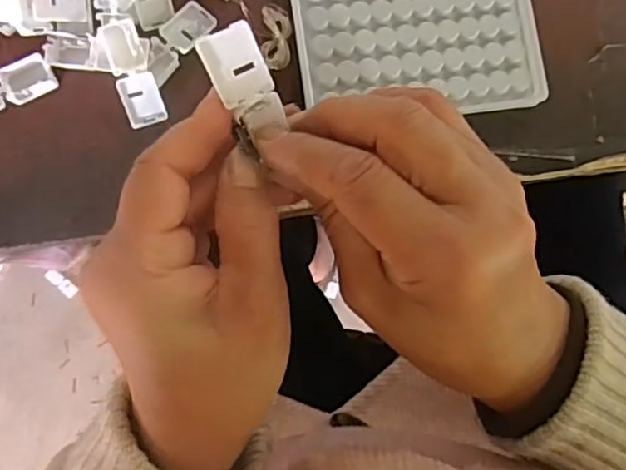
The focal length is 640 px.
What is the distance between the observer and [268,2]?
0.35m

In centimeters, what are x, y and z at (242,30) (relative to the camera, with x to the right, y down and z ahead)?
(-2.4, -6.9, 21.3)

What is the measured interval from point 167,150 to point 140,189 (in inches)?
0.62

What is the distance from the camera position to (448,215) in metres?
0.20

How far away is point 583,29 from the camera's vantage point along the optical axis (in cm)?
36.3

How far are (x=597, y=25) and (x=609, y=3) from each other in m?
0.02

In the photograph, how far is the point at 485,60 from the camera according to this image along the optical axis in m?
0.34

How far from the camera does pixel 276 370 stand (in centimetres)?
23.5

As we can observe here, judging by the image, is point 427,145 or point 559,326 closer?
point 427,145

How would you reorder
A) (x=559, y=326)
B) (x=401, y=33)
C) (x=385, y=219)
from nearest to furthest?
(x=385, y=219) < (x=559, y=326) < (x=401, y=33)

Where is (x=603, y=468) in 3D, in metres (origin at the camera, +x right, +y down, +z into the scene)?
(0.111, 0.088, 0.254)

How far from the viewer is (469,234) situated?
196 mm

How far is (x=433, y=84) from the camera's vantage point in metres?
0.34

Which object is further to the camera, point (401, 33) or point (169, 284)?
point (401, 33)

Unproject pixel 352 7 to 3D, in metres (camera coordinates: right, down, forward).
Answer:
(0.022, -0.124, 0.341)

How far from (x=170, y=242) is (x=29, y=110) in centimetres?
18.0

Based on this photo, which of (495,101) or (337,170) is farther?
(495,101)

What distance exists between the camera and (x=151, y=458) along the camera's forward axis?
239 millimetres

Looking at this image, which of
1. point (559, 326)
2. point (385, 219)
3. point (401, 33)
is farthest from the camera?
point (401, 33)

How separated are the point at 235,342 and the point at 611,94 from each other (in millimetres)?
271

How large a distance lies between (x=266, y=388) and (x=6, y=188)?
19.7 cm

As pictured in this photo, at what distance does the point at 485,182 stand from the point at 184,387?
0.394 feet

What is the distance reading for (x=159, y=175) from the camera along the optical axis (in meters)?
0.21
